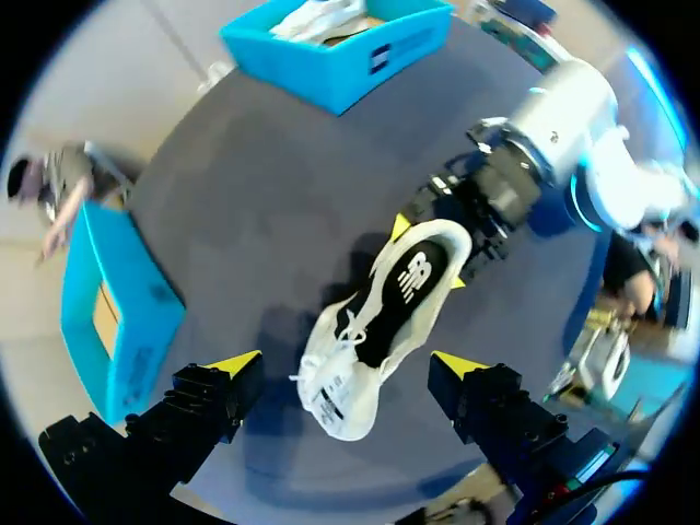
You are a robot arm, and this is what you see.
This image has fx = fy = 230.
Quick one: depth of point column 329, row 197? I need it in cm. 31.9 cm
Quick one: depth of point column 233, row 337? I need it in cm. 31.7 cm
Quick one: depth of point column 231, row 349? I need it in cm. 31.7 cm
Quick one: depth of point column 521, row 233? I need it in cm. 30.6 cm
